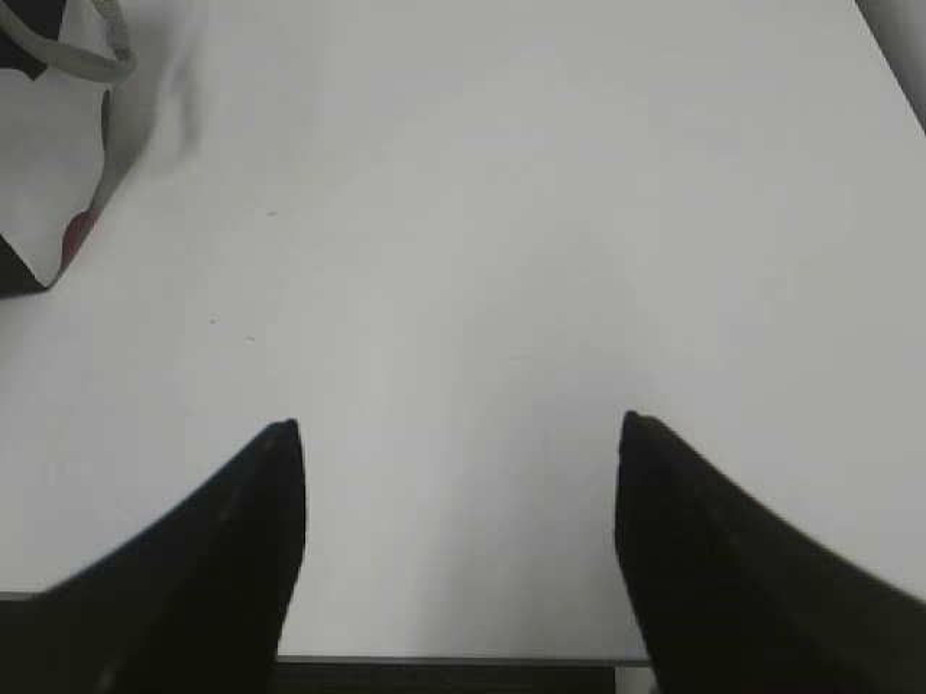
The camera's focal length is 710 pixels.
the grey strap handle at pixel (75, 61) forward distance from tips along the gripper's axis	320 millimetres
the grey strap handle at pixel (75, 61) horizontal side vs hand	Left
